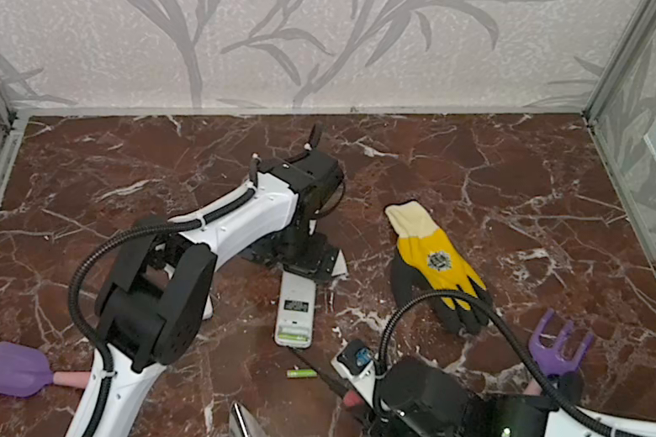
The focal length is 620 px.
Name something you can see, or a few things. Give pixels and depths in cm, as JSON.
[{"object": "purple toy shovel pink handle", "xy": [7, 357], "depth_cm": 91.6}]
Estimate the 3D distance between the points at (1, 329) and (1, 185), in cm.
30.2
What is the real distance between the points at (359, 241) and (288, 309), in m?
0.19
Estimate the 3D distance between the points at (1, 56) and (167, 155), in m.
0.37
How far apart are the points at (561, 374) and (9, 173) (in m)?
0.99
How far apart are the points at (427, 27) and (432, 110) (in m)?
0.20
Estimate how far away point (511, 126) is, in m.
1.24
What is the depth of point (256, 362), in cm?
92.2
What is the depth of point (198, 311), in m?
0.62
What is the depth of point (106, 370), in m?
0.62
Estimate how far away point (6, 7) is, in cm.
109.7
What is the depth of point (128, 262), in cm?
61.5
